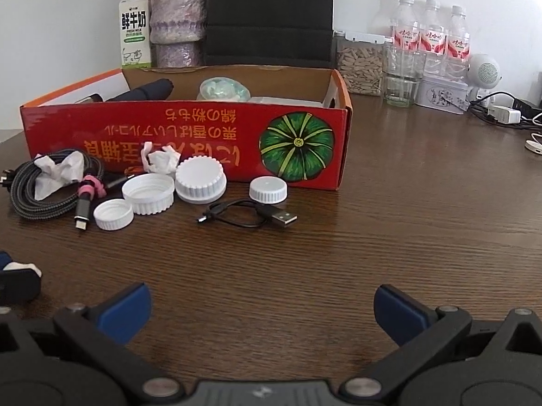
> open gripper how much for the white ribbed cap @ (199, 176)? No need to be exact. Don't use digits.
Four centimetres
> How far is the white ribbed cap @ (199, 176) located from the box @ (300, 145)? No need to be exact. Don't use digits.
Eight centimetres
> what depth is the white ribbed cap @ (199, 176) at
No need to be exact. Don't use digits.
Twenty-six centimetres
